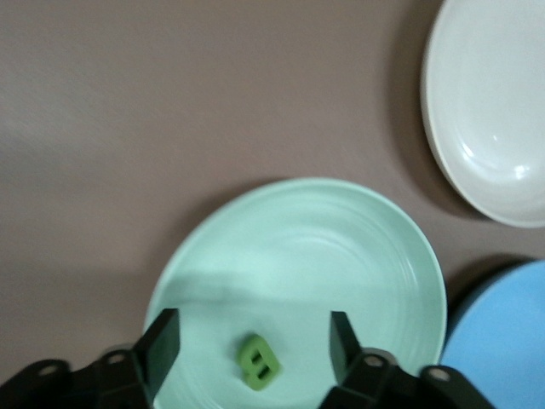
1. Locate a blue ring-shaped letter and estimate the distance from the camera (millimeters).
No blue ring-shaped letter in this image.
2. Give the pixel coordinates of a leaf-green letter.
(259, 362)
